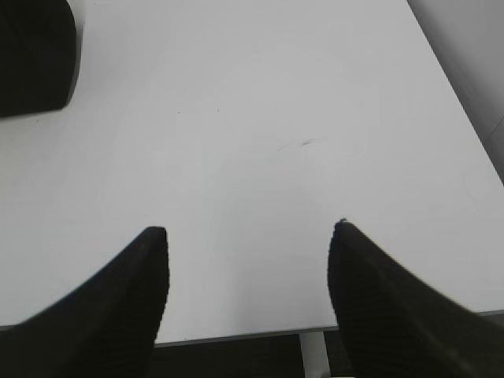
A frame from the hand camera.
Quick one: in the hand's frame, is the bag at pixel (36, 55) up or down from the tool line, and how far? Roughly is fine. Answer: up: 0.03 m
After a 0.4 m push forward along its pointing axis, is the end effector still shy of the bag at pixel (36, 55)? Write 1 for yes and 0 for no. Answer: 0
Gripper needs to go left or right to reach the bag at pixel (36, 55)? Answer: left
